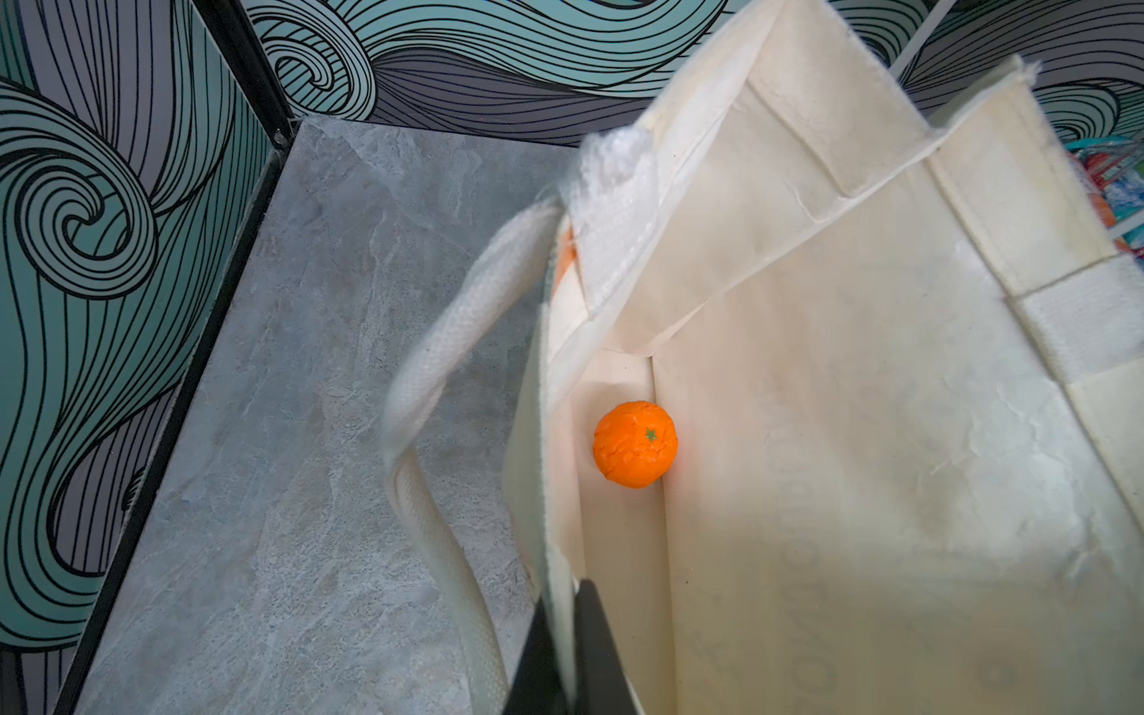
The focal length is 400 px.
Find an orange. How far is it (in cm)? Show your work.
Location: (637, 443)
Edge pixels: (600, 471), (670, 417)
Span in pixels = √((670 - 600)² + (471 - 417)²) = 88 px
Physical span ≈ 7.1 cm
Distance = focal length · physical span / span in pixels = 400 · 7.1 / 88 = 32.3 cm
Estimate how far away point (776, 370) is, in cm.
27.3
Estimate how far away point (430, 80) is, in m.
0.489
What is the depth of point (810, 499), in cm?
25.5
